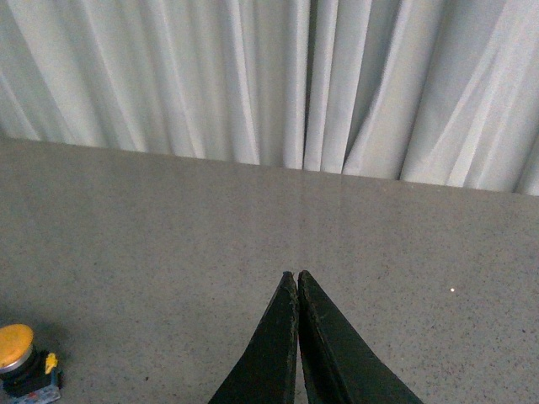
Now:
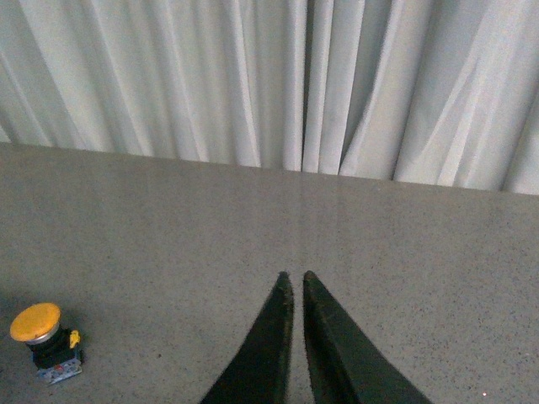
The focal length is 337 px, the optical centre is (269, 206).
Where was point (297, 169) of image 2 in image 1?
[298, 167]
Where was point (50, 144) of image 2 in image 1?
[39, 138]
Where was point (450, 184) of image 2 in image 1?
[461, 185]
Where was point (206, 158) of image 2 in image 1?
[202, 155]
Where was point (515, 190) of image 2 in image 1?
[531, 192]
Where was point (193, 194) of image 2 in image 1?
[187, 194]
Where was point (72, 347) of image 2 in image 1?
[47, 372]
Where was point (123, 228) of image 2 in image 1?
[112, 232]
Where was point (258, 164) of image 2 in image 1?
[257, 162]
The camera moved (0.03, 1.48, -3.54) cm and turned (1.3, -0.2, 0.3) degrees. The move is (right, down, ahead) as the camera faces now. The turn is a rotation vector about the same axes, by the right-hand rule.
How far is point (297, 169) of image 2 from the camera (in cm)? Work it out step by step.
In image 1: (298, 167)
Lens distortion: small
Corrected for the turn = (298, 167) rotated by (-1.3, 0.2, -0.3) degrees = (299, 175)
Disparity in y = 175 − 169 = 6 px, too small to triangulate
Depth by eye ≈ 68.8 cm
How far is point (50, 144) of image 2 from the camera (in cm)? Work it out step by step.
In image 1: (39, 138)
Lens distortion: small
Corrected for the turn = (39, 138) rotated by (-1.3, 0.2, -0.3) degrees = (41, 147)
Disparity in x = 41 − 50 = -9 px, too small to triangulate
Depth by eye ≈ 82.4 cm
